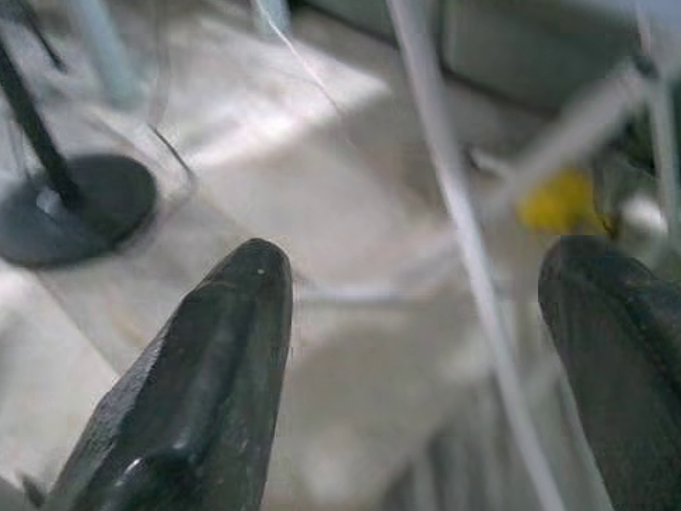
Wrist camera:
**Check which of the spot at (315, 242) and the spot at (20, 426) is farther from the camera.**
The spot at (315, 242).

**I need to know if the spot at (112, 314) is closer than 2000 millimeters to the camera. Answer yes or no.**
Yes.

**Could you check which is nearer to the camera, the spot at (475, 394) or the spot at (287, 277)?**
The spot at (287, 277).

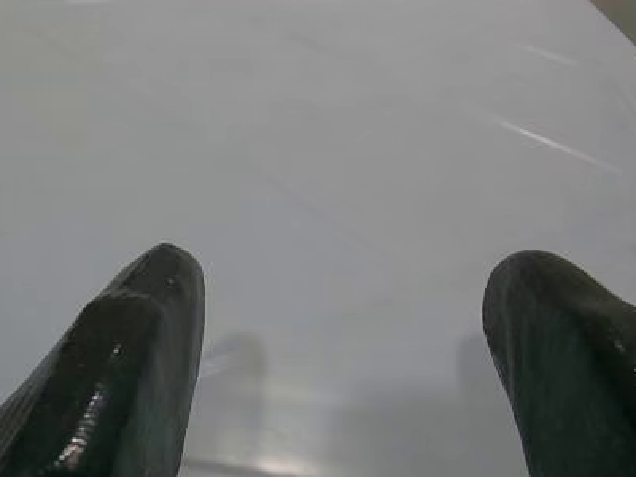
**Check which of the spot at (274, 177) and the spot at (145, 264) is farther from the camera.**
The spot at (274, 177).

**I need to know if the spot at (582, 388) is closer than 120 millimeters to the camera. Answer yes or no.**
Yes.

**Could you check which is nearer to the camera, the spot at (325, 434) or the spot at (550, 476)?**
The spot at (550, 476).

